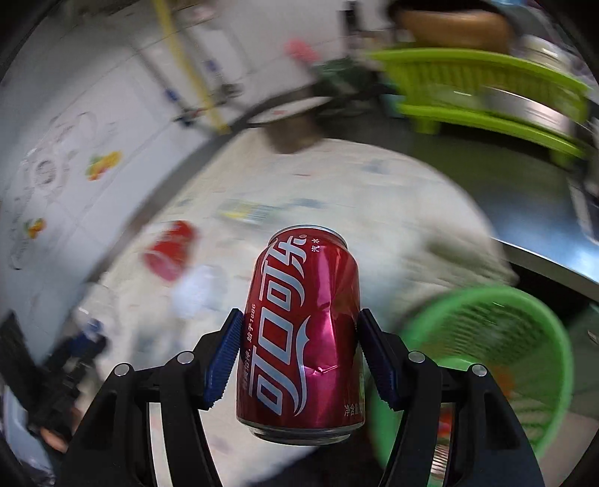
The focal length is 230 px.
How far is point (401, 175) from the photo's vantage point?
301 mm

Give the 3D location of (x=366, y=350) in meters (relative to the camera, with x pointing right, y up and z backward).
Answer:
(0.030, -0.043, -0.094)

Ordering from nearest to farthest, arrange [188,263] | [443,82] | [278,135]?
1. [443,82]
2. [188,263]
3. [278,135]

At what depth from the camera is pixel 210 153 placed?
0.544m

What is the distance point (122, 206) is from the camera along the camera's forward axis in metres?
0.437

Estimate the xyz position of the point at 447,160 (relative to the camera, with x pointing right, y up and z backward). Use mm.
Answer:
(243, 154, -297)

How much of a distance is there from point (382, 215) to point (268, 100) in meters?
0.584

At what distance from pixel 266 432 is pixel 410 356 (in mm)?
65

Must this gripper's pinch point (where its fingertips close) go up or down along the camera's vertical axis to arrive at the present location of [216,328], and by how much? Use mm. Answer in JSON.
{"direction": "down", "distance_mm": 60}

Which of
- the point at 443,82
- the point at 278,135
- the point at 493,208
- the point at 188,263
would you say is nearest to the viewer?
the point at 493,208

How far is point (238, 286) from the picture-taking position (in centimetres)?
30.9

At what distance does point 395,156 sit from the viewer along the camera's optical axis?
340mm

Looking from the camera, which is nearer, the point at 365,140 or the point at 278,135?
the point at 365,140

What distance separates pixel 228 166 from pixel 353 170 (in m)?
0.367

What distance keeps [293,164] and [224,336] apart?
43.4 cm

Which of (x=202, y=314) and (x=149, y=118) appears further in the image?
(x=149, y=118)

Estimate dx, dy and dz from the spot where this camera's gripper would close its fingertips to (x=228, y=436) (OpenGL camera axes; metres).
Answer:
(-0.076, -0.157, -0.051)

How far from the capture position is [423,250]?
0.843 ft

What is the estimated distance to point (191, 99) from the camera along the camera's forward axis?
45.3 cm

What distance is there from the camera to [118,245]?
1.424 ft

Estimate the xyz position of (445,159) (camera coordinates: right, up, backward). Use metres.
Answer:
(0.242, 0.157, -0.300)

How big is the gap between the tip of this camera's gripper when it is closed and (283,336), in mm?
39

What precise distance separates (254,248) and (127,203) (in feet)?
1.272

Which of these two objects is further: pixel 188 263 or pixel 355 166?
pixel 188 263

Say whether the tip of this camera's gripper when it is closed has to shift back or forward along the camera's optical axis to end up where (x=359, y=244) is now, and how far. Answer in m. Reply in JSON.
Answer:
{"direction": "forward", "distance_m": 0.135}

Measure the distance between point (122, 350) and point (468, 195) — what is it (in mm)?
659

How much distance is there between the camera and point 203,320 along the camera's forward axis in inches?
11.73
